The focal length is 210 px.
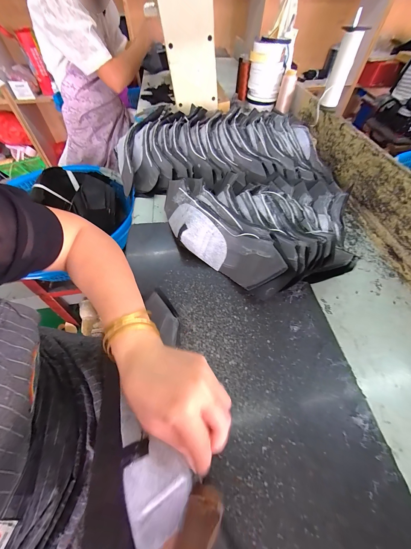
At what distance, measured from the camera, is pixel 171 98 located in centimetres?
83.2

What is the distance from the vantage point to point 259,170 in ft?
1.710

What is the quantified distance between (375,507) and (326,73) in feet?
8.225

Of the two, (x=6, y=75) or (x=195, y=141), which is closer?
(x=195, y=141)

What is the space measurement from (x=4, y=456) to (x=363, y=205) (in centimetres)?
68.9

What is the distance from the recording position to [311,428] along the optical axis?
0.226 m

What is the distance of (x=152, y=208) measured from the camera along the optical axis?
49.6 centimetres

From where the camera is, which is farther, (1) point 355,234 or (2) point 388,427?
(1) point 355,234

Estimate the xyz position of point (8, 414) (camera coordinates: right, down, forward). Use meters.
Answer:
(-0.157, 0.111, 0.168)

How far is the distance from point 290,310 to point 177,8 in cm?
89.5

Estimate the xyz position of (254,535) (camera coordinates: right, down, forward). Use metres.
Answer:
(0.042, 0.224, 0.181)

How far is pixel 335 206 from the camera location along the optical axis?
46.2cm

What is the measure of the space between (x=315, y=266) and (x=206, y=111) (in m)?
0.627

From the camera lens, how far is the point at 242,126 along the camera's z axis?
1.868 feet

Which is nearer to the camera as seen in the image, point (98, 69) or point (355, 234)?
point (355, 234)

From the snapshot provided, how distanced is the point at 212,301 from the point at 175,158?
15.14 inches

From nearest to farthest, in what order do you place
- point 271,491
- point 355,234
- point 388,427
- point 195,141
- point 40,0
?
point 271,491 < point 388,427 < point 355,234 < point 195,141 < point 40,0

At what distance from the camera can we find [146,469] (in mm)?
189

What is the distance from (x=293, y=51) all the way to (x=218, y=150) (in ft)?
4.883

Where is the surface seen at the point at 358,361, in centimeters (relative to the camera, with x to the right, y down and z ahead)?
(21.7, 12.4, 30.0)

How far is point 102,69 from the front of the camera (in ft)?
2.430

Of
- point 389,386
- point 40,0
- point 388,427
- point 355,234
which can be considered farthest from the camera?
point 40,0

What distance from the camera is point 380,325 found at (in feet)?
1.089
